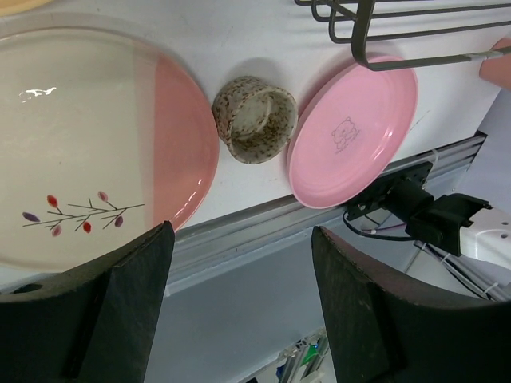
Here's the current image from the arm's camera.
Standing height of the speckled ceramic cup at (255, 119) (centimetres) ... 4
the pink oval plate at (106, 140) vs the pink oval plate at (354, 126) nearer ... pink oval plate at (106, 140)
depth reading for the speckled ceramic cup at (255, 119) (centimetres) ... 30
